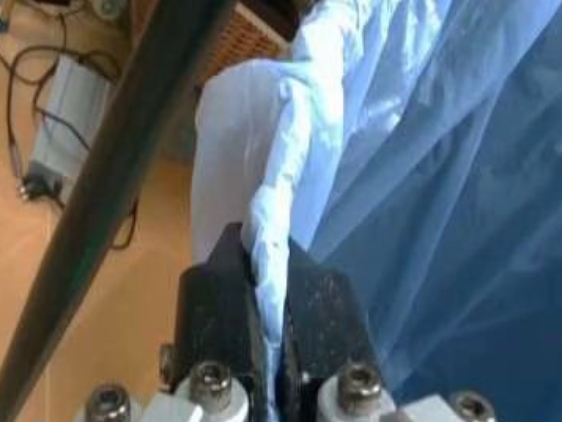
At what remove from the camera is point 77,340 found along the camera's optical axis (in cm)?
82.6

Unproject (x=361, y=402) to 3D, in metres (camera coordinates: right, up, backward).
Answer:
(0.014, -0.026, -0.093)

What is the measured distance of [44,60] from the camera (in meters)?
1.076

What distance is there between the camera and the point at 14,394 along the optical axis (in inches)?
19.42

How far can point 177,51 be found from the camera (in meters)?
0.341

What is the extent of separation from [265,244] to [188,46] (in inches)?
9.55

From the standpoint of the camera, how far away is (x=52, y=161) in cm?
91.5

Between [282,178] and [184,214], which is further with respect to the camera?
[184,214]

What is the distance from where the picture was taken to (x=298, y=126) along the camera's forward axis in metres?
0.140

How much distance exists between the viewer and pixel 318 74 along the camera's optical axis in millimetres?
150

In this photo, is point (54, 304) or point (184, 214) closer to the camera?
point (54, 304)

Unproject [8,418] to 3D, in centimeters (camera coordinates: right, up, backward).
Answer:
(-29.5, -16.8, -51.1)

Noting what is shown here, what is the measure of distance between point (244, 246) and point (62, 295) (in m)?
0.357

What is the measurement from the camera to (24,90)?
100.6 centimetres

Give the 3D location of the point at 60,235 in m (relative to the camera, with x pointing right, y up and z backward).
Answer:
(-0.185, -0.015, -0.408)

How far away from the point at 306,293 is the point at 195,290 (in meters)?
0.025

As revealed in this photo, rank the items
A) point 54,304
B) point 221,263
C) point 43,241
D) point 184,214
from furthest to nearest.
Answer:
point 184,214, point 43,241, point 54,304, point 221,263

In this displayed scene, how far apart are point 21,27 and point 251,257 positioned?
3.788ft

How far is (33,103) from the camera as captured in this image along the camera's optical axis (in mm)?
1002

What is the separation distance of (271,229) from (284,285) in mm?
11

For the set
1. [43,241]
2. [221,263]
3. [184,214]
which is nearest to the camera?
[221,263]

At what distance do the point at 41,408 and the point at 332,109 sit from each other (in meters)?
0.744
